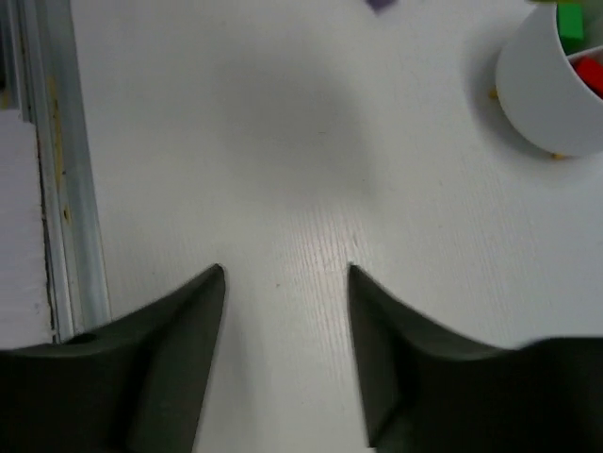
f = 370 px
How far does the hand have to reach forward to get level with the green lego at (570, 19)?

Something like 0.233 m.

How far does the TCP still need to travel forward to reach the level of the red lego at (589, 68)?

Around 0.197 m forward.

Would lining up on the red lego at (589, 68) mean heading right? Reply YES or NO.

YES

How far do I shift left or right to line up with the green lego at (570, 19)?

About 0.218 m right.

